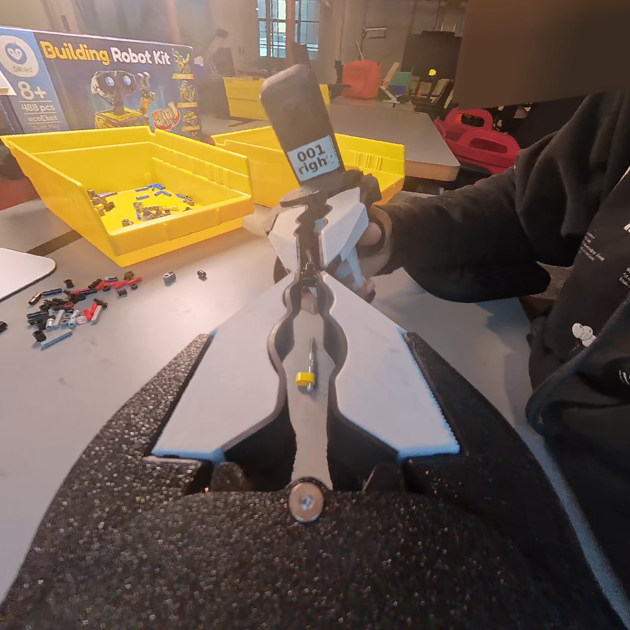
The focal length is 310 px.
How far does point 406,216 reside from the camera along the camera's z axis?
33.7cm

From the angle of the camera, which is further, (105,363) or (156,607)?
(105,363)

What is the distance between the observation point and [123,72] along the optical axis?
51.3cm

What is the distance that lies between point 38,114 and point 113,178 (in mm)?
120

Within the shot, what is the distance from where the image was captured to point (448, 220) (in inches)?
13.74

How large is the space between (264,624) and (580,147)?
1.293 feet

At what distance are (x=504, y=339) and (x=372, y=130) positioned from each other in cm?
90.4

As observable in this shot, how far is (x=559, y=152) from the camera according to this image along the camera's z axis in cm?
29.2

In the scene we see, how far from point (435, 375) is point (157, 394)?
71 millimetres

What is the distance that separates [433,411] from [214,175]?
20.09 inches

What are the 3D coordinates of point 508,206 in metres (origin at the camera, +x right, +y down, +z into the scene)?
(0.222, -0.126, 0.350)

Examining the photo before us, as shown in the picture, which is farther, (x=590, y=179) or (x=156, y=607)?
(x=590, y=179)

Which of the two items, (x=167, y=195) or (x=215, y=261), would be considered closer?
(x=215, y=261)

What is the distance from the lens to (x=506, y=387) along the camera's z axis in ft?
0.881

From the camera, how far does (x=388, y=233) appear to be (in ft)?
1.049

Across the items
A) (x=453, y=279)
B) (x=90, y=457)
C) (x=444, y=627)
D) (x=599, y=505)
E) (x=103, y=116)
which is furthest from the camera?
(x=103, y=116)

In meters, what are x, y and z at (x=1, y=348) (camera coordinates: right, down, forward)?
(-0.270, 0.028, 0.265)

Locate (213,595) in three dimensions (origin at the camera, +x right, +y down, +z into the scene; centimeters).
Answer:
(-1.4, 3.8, 4.3)

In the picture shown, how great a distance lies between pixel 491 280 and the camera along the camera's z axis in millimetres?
367

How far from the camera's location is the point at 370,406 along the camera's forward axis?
74 millimetres

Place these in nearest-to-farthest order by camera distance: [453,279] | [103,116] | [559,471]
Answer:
[559,471] → [453,279] → [103,116]

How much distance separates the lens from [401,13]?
443.0cm

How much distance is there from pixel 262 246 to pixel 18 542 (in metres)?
0.361
